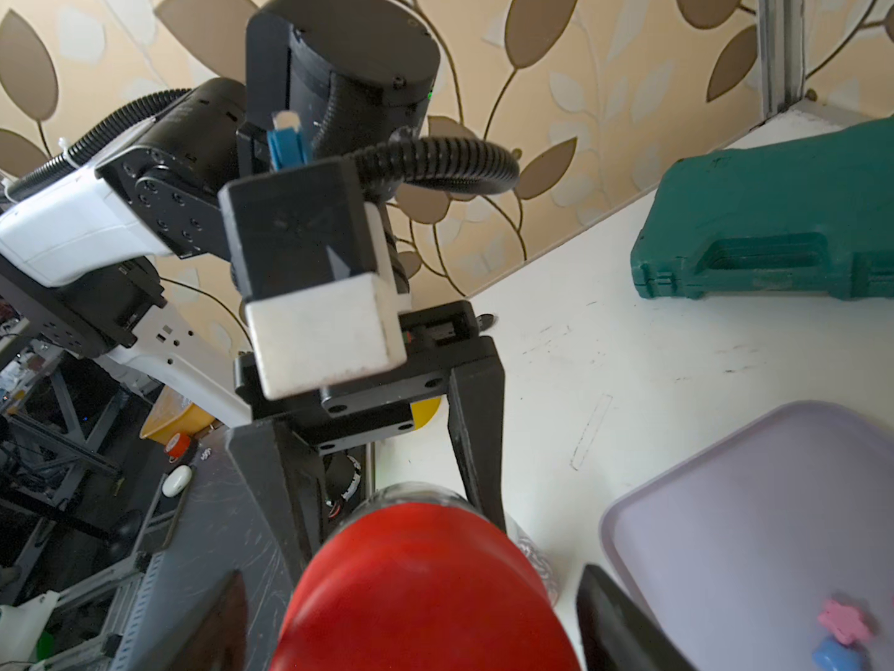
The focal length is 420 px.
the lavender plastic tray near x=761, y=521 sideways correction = right: 11 in
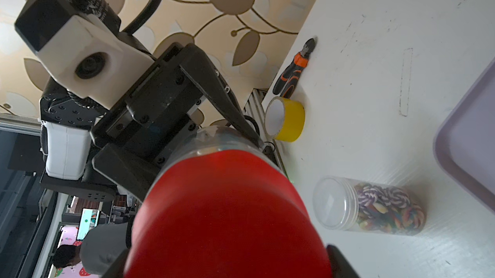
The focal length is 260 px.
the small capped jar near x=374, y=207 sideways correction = right: 6 in
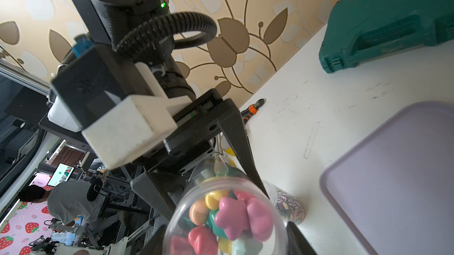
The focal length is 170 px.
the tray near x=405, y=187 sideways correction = right: 11 in
